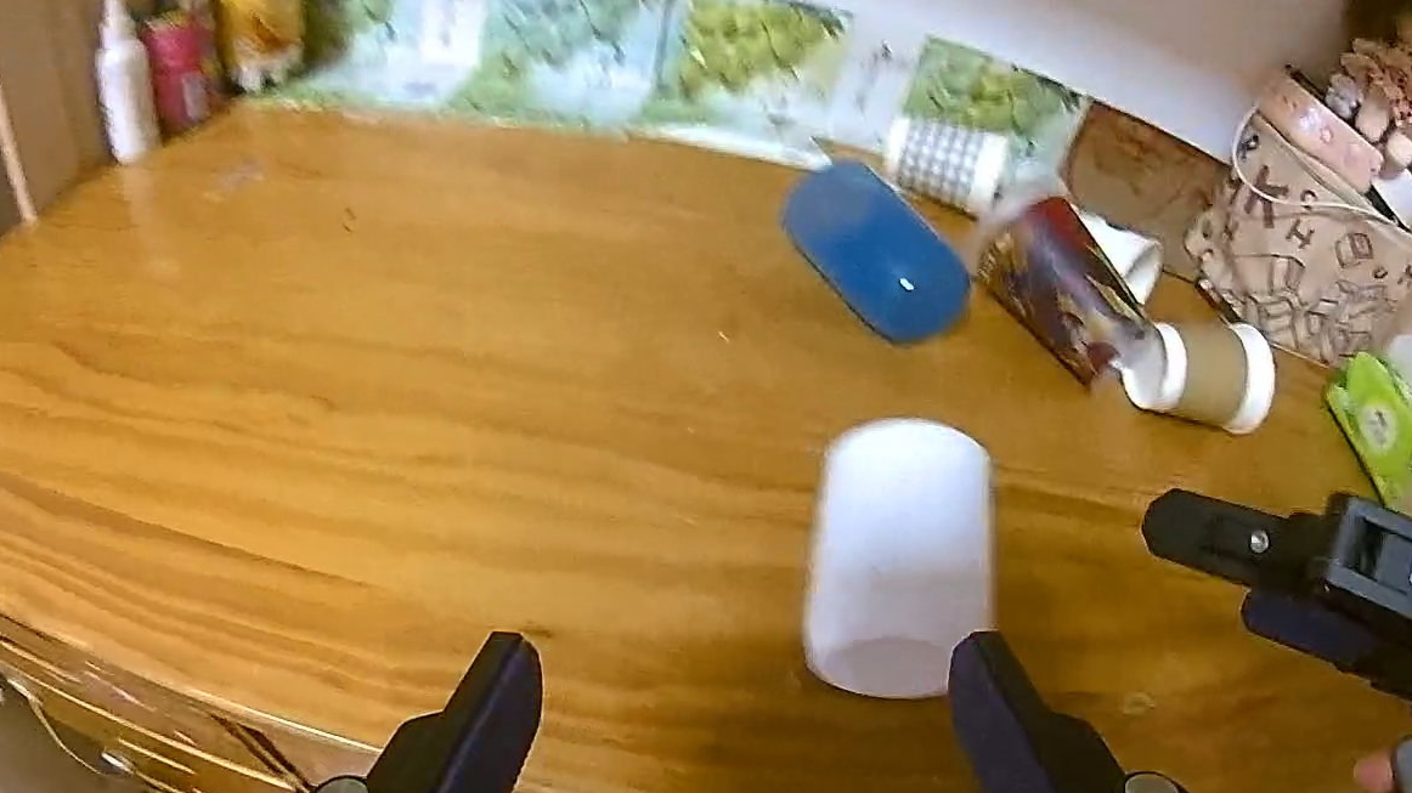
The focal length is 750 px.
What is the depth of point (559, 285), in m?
0.384
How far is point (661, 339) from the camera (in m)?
0.372
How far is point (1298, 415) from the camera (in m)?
0.481
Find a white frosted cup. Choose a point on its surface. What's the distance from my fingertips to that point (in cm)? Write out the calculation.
Where the fingertips would meet: pixel (737, 648), depth ≈ 13.1 cm
White frosted cup: pixel (902, 537), depth ≈ 25.4 cm
Ahead = object depth - fingertip depth = 25.4 - 13.1 = 12.3 cm
Right of the fingertips ≈ 5.7 cm
Down from the fingertips ≈ -0.6 cm
Straight-line distance = sqrt(ahead^2 + right^2 + down^2) = sqrt(12.3^2 + 5.7^2 + (-0.6)^2) = 13.6 cm
